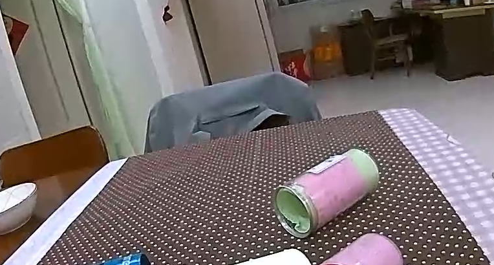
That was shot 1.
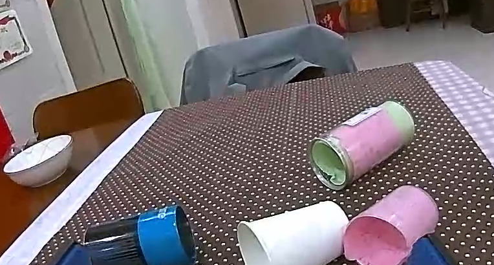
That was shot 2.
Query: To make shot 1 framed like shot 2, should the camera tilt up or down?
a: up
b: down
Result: b
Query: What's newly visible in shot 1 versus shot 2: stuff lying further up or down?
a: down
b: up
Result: b
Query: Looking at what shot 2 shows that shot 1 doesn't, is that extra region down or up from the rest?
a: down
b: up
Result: a
